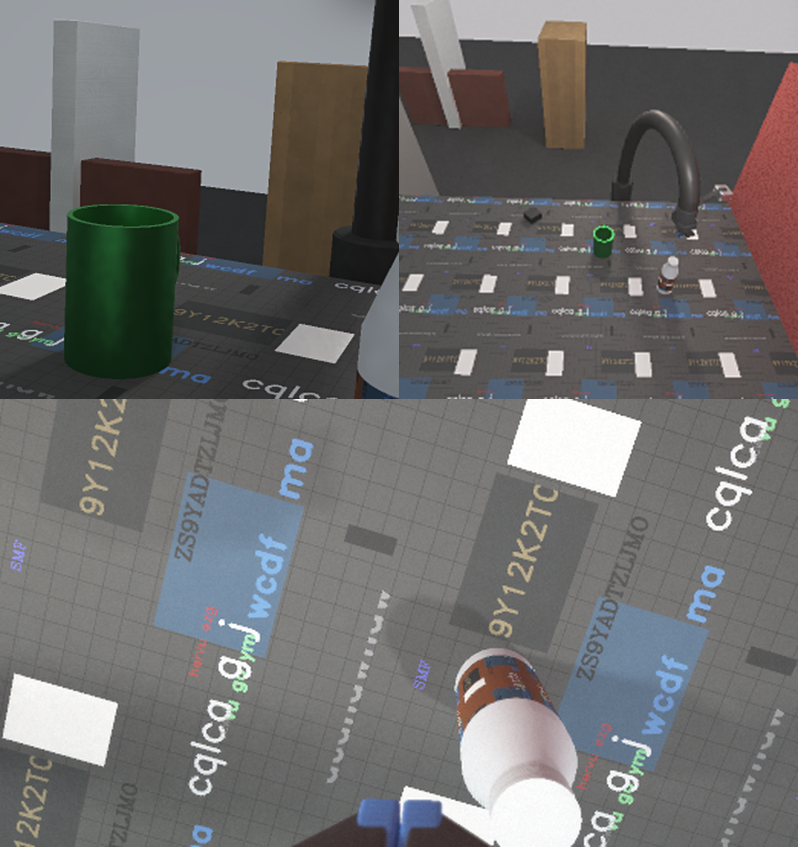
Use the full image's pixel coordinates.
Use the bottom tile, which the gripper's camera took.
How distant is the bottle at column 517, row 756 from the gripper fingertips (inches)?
About 3.4 in.
